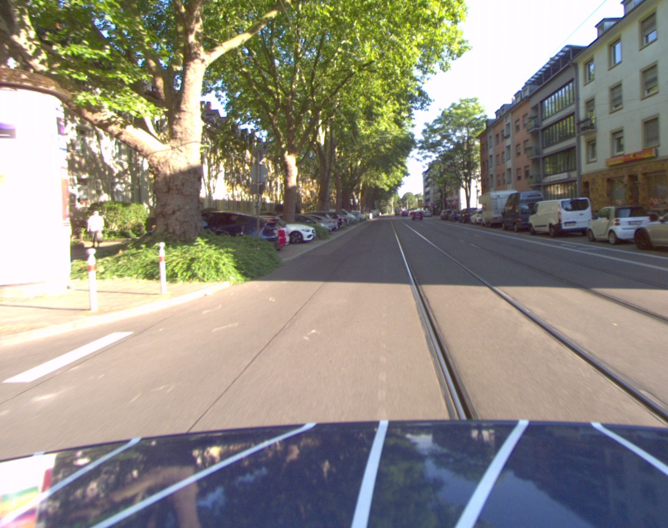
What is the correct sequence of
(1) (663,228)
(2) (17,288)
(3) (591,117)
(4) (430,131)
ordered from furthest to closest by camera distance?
(4) (430,131)
(3) (591,117)
(1) (663,228)
(2) (17,288)

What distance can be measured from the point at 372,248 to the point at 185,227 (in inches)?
323

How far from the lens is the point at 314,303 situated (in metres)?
7.82

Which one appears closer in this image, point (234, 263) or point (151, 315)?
point (151, 315)

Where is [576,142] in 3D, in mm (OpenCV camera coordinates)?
(19851, -9789, 30601)

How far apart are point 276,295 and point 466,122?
56.5 meters

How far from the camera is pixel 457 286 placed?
28.2 ft

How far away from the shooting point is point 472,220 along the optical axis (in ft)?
136

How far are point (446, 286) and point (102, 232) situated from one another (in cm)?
1775

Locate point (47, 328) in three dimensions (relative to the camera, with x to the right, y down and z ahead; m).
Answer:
(-4.04, 0.88, 6.67)

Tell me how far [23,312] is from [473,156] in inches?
2701

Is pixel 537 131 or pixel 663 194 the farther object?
pixel 537 131

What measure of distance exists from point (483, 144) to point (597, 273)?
6014 cm

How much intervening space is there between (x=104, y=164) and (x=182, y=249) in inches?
759

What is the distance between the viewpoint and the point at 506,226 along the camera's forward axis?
28.9 m

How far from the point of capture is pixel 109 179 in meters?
27.3

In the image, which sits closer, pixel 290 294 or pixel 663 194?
pixel 290 294

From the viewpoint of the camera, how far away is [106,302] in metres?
8.32

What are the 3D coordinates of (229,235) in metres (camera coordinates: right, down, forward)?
(-3.36, -1.01, 14.20)

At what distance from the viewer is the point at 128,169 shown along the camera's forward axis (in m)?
29.1

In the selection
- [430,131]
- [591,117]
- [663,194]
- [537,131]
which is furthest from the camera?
[430,131]

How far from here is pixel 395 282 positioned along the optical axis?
9292mm

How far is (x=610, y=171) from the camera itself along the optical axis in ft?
86.2
